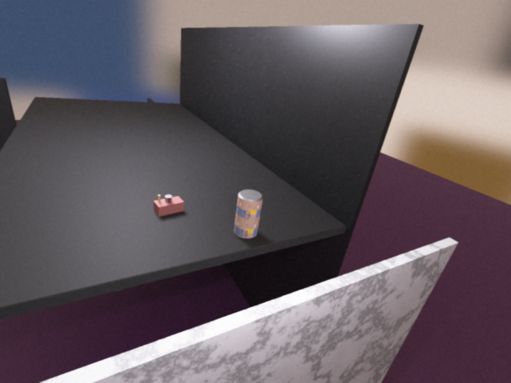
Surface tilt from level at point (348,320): 90°
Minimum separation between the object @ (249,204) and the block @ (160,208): 174 mm
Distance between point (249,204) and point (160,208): 269 mm
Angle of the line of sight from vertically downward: 64°
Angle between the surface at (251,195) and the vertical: 90°
